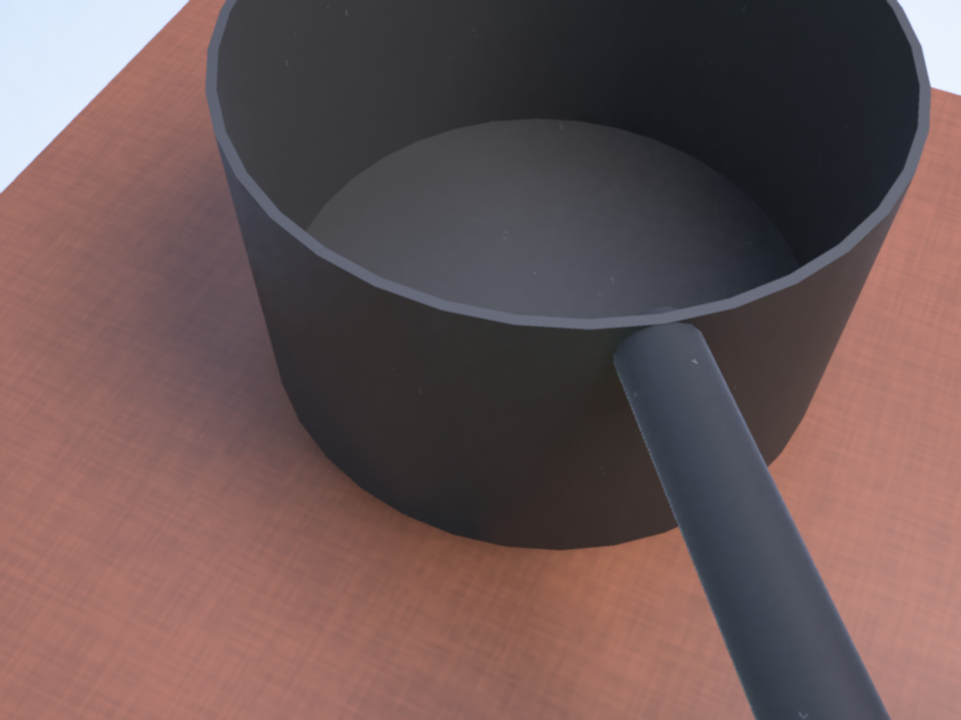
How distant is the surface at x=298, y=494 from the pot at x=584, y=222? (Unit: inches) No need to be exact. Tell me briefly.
I'd say 6in.
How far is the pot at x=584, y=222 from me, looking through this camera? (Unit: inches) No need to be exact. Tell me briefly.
The pot at x=584, y=222 sits about 17in away.
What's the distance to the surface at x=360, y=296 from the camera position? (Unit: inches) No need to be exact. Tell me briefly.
That's 11in.
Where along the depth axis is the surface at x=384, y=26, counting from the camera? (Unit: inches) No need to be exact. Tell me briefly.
The surface at x=384, y=26 sits about 17in away.
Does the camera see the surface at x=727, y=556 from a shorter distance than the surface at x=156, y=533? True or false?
true
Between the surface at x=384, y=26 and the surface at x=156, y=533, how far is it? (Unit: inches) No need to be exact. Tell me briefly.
Roughly 8in in a straight line.
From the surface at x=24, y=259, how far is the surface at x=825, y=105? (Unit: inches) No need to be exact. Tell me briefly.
Straight line: 11in.
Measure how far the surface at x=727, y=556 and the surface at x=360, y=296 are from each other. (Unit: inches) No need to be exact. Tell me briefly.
Approximately 4in.
